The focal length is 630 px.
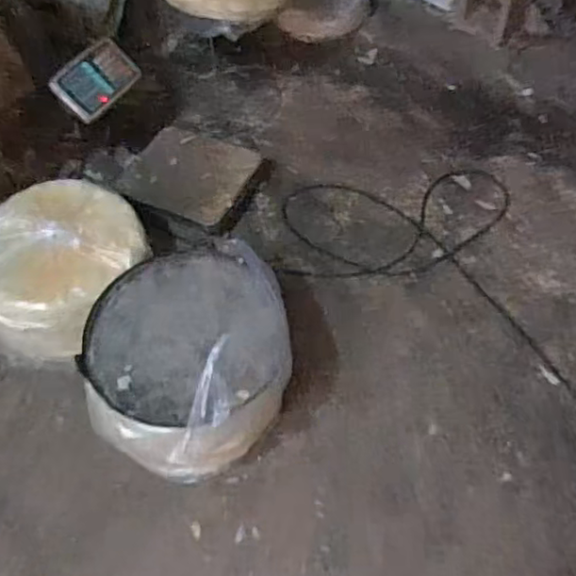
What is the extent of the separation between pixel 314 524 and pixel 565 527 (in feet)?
1.59

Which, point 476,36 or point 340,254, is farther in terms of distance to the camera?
point 476,36

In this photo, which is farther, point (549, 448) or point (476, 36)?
point (476, 36)

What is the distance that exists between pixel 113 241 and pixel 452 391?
32.77 inches

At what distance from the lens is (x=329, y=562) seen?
49.70 inches

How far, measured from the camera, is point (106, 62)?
1599mm

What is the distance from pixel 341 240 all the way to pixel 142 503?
2.597 feet

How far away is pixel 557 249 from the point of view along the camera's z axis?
1.64 m

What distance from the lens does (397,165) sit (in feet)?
5.95

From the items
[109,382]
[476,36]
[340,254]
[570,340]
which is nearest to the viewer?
[109,382]

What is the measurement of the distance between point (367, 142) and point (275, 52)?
47.7 cm

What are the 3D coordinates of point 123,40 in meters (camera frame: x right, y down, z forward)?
(-0.516, -0.776, 1.882)

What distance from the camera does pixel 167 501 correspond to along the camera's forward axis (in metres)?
1.32

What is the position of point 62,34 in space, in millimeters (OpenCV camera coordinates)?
(-647, -728, 1726)

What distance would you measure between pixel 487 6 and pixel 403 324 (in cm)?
126.4

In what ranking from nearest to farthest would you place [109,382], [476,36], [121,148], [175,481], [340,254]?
1. [109,382]
2. [175,481]
3. [340,254]
4. [121,148]
5. [476,36]

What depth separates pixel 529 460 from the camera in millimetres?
1354

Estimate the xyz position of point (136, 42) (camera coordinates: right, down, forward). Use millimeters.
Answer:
(-474, -765, 1878)

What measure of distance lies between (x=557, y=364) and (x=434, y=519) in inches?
17.87

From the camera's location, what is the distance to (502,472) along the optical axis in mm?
1347

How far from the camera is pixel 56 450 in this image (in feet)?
4.64

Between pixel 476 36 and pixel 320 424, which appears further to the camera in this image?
pixel 476 36

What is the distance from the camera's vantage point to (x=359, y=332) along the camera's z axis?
4.996 ft
